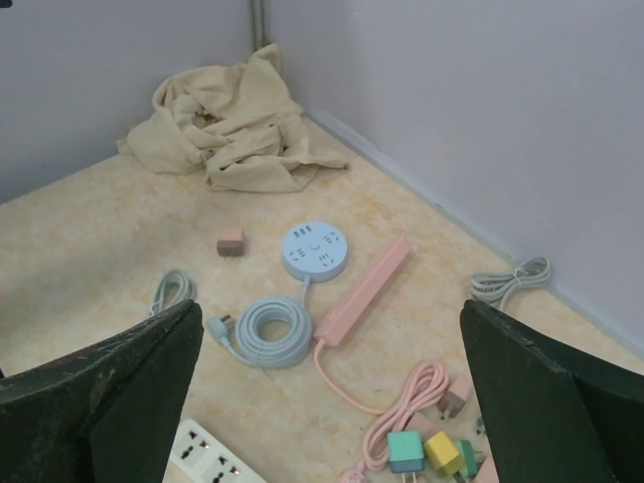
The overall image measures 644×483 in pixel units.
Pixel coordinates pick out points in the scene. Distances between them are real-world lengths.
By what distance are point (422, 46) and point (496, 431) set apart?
719 millimetres

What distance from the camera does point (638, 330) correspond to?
2.196 ft

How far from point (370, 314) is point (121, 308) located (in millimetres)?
382

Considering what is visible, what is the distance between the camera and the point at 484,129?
705 millimetres

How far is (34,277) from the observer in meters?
0.702

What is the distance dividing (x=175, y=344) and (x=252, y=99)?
92.7 centimetres

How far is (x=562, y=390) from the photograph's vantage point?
0.079m

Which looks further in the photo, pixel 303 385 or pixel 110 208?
pixel 110 208

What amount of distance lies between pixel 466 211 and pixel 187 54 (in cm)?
65.7

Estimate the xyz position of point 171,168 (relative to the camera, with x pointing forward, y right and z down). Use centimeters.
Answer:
(84.5, -28.5, -13.9)

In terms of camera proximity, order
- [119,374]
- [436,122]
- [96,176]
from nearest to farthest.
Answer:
[119,374]
[436,122]
[96,176]

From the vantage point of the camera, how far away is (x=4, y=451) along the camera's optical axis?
0.205 ft

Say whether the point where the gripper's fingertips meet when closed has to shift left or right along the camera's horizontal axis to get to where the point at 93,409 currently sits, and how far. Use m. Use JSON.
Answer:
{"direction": "left", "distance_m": 0.048}

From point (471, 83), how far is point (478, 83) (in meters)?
0.012

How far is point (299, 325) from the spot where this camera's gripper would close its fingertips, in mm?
480

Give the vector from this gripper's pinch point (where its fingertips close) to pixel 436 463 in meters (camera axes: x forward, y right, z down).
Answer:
(0.351, 0.130, 0.239)

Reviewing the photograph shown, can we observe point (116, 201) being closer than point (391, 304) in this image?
No

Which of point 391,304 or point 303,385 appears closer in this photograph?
point 303,385

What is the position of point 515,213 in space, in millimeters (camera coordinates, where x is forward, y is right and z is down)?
(742, 339, -48)

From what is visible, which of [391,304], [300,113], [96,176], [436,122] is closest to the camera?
[391,304]

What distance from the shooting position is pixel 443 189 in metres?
0.843

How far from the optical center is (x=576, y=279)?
71.2cm

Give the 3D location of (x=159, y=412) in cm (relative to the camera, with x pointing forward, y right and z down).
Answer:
(11.4, -4.2, 4.4)

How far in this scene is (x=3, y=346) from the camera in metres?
0.629

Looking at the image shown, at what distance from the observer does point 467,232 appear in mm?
805

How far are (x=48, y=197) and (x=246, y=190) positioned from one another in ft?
1.150

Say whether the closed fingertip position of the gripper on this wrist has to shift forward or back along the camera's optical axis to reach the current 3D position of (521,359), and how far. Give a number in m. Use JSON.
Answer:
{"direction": "back", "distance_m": 0.052}
